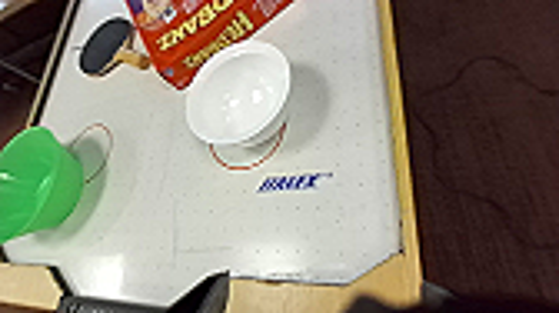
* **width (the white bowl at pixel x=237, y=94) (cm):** 14
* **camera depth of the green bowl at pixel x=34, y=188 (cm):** 59
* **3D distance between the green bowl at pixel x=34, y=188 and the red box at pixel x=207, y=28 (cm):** 47
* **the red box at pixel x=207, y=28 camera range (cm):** 46
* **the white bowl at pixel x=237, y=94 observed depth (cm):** 43
